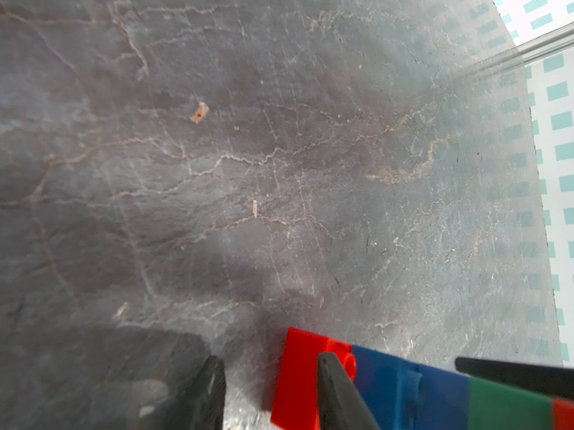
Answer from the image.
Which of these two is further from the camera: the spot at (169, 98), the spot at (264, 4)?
the spot at (264, 4)

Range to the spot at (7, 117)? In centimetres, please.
around 6.5 cm

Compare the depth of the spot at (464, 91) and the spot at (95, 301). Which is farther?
the spot at (464, 91)

